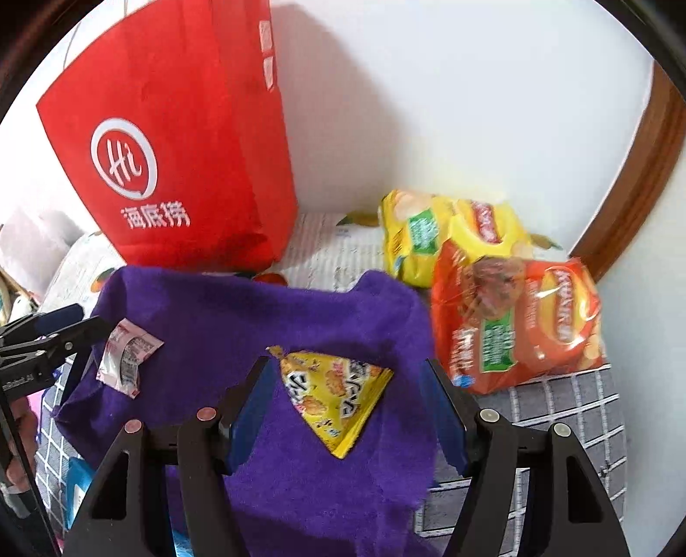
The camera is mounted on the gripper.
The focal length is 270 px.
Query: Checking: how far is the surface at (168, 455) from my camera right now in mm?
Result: 53 millimetres
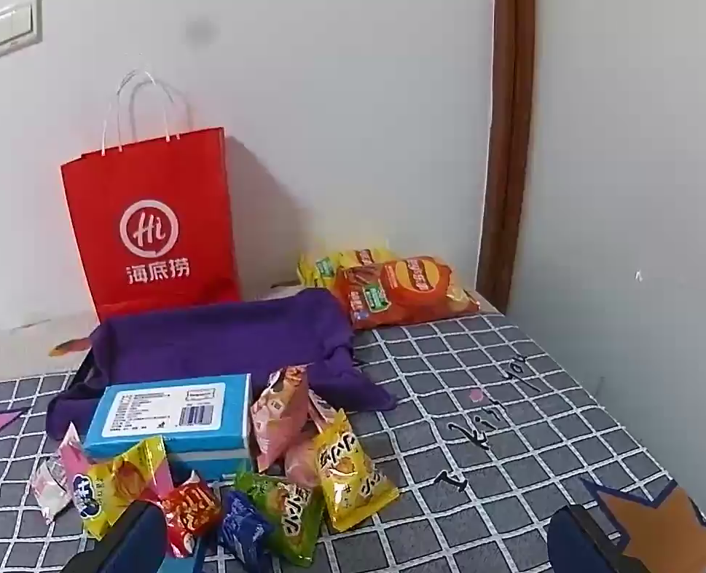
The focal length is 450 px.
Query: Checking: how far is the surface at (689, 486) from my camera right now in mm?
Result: 424 millimetres
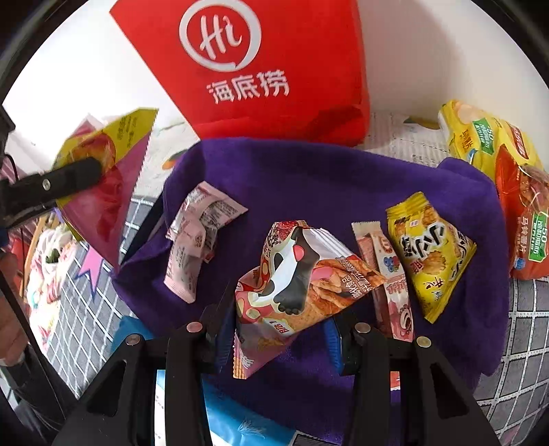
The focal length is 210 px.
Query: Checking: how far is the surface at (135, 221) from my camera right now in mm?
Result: 259 millimetres
